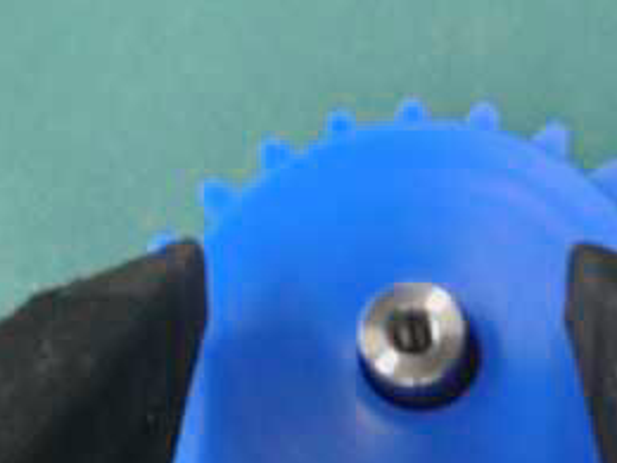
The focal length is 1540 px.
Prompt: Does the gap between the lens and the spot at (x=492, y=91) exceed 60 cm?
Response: No

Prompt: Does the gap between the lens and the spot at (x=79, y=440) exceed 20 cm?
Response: No

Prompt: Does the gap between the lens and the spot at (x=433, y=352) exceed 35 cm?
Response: No

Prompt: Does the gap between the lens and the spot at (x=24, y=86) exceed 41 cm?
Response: No

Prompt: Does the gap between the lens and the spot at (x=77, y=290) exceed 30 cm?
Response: No

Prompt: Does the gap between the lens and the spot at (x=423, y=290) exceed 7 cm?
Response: Yes

